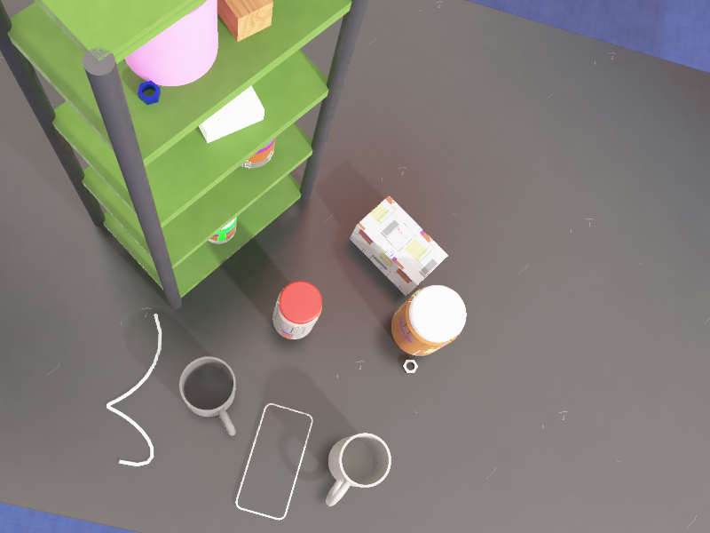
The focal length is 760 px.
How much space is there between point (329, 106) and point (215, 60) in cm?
24.2

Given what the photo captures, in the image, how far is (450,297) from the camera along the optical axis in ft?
3.382

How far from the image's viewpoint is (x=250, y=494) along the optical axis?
103.1 centimetres

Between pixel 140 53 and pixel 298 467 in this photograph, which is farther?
pixel 298 467

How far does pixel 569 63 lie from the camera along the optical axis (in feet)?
4.283

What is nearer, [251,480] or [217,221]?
[217,221]

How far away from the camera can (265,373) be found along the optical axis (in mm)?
1085

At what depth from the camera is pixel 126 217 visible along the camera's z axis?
3.049 feet

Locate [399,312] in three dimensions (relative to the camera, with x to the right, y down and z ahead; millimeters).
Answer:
(64, 65, 1081)

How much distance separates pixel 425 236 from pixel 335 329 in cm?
19.1

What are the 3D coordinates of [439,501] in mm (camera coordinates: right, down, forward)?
(121, 335, 1077)

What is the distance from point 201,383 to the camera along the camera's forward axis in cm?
106.3

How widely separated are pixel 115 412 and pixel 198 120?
0.554m

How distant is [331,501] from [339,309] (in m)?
0.284

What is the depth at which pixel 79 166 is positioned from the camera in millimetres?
903

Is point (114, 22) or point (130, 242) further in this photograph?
point (130, 242)

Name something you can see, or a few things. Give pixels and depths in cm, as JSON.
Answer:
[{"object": "phone", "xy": [274, 462], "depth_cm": 104.7}, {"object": "jar", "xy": [296, 309], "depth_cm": 98.9}, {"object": "mug", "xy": [358, 464], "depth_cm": 106.9}]

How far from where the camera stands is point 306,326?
101.0 centimetres
